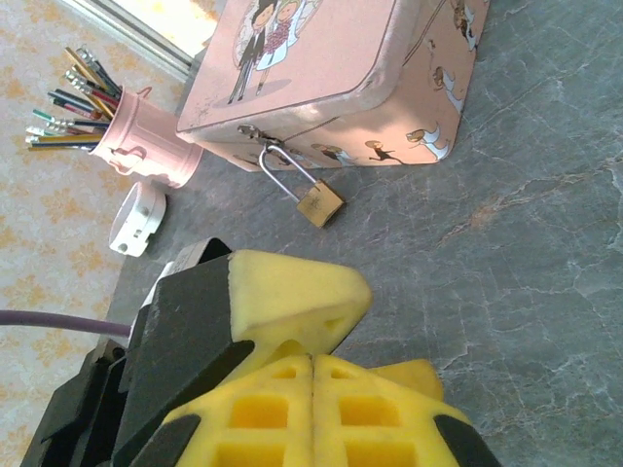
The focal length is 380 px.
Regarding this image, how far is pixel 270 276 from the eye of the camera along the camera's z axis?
4.02 inches

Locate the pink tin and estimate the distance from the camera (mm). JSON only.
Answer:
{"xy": [331, 78], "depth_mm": 210}

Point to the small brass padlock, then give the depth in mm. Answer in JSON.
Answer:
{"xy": [319, 204], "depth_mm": 287}

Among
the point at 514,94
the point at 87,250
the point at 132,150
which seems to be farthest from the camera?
the point at 87,250

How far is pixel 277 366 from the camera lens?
0.272 ft

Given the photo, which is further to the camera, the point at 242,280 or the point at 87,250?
the point at 87,250

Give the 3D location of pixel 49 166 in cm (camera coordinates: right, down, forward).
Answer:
(-41.9, -10.0, 59.2)

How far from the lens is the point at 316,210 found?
0.289 metres

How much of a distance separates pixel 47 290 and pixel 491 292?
0.639 metres

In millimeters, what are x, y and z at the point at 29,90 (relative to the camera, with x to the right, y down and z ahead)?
(-439, -214, 579)

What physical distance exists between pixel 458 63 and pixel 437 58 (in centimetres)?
2.5

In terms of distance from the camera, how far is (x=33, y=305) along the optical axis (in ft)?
1.871

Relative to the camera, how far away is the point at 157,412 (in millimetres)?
80

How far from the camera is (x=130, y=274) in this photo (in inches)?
21.71

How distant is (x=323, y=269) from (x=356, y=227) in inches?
6.74

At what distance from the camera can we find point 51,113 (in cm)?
59.7

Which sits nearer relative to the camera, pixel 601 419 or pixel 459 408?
pixel 601 419

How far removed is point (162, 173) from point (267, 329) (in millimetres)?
464

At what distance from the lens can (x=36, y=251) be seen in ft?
1.891
